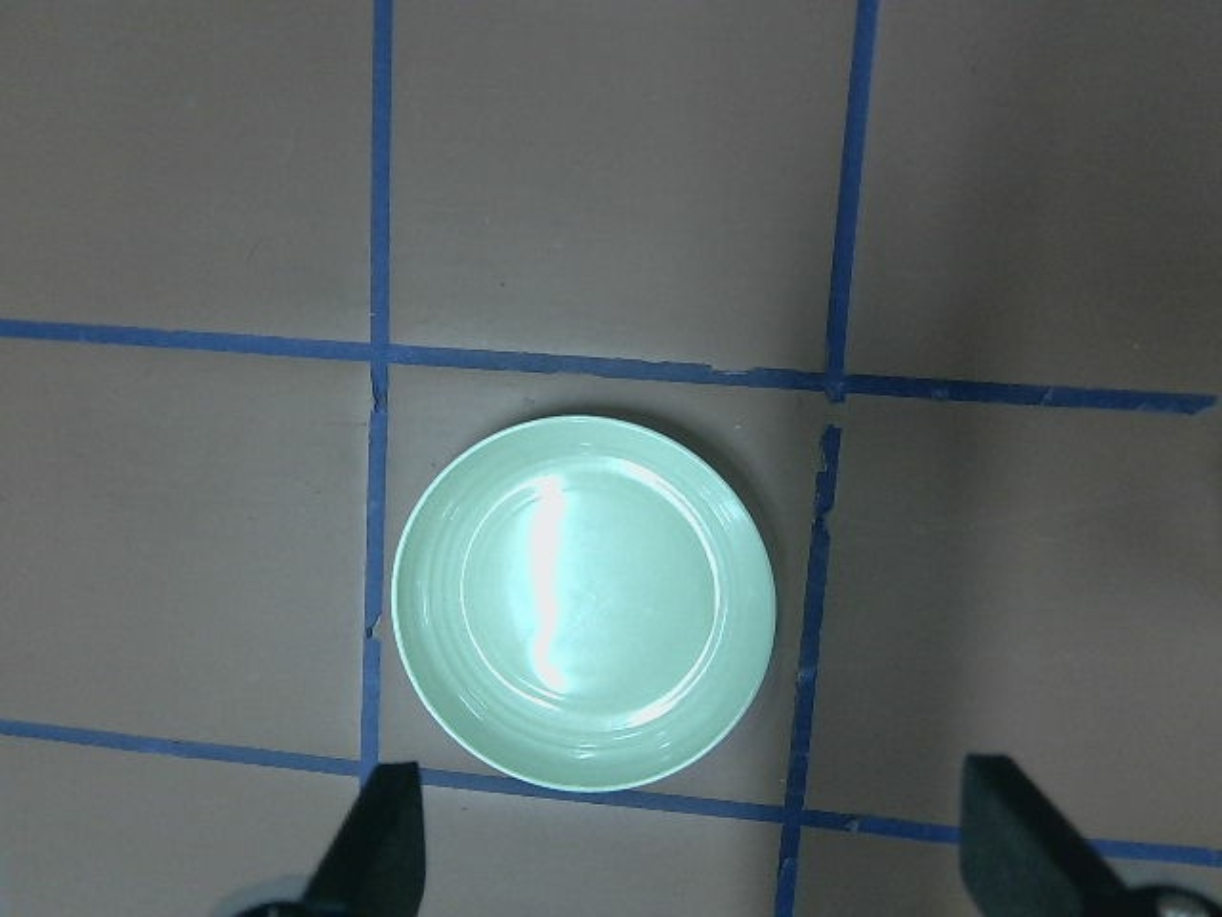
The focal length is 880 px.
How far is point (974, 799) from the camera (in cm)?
14.3
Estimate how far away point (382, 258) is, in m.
0.469
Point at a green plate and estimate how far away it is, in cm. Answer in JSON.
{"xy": [583, 602], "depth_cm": 48.1}
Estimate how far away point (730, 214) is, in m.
0.449
